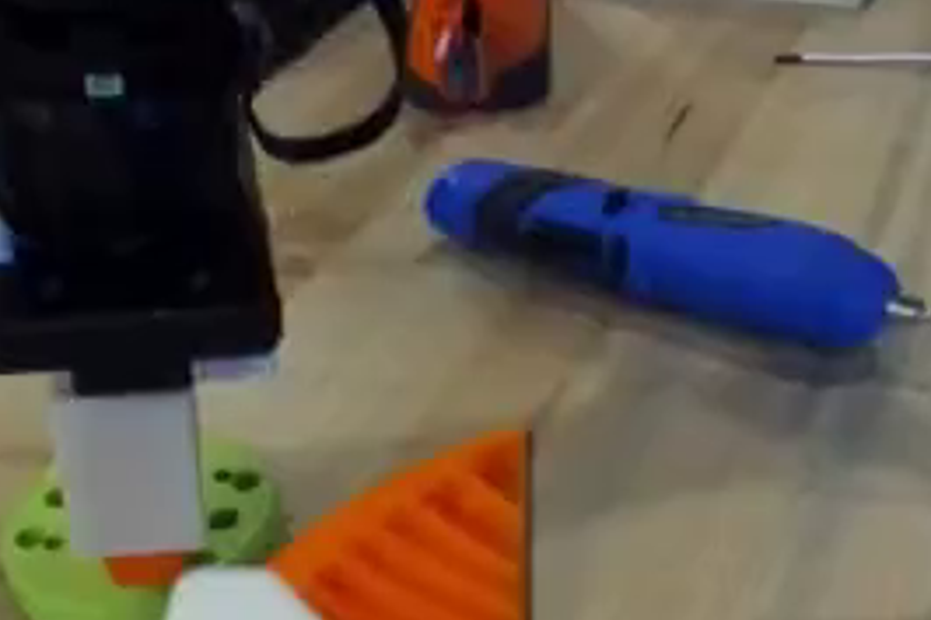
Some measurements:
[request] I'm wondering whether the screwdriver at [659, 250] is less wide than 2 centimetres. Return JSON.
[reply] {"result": false}
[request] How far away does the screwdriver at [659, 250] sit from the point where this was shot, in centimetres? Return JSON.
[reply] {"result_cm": 50.3}
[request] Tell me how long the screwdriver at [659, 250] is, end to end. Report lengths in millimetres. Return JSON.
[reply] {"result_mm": 206}
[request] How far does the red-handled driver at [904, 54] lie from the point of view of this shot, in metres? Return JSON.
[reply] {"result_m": 0.732}
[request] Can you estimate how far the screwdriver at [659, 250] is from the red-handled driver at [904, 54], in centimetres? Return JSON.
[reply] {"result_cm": 31.9}
